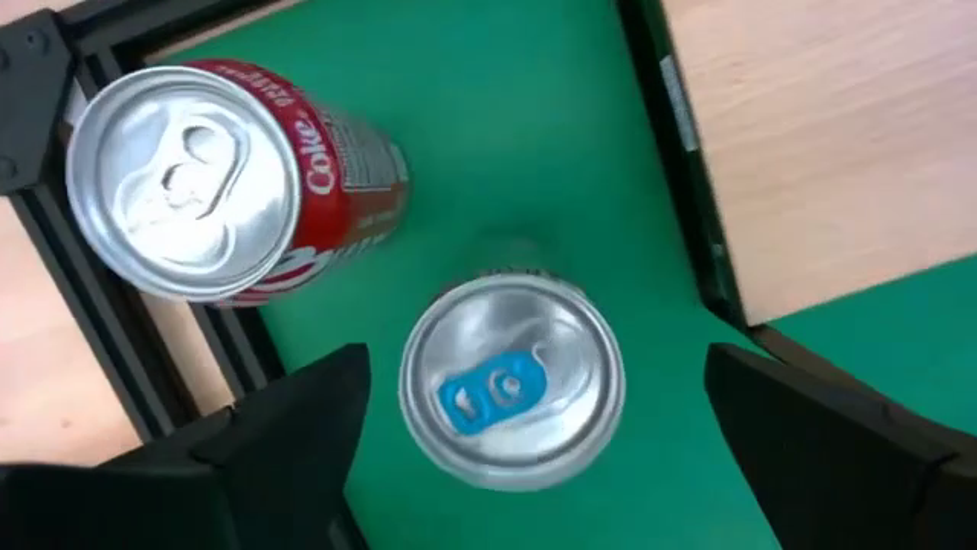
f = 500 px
Does the red Coca-Cola can at (231, 176) fall inside the right half of the frame?

no

In the camera image, does the red Coca-Cola can at (231, 176) fail to be on the gripper's left?

no

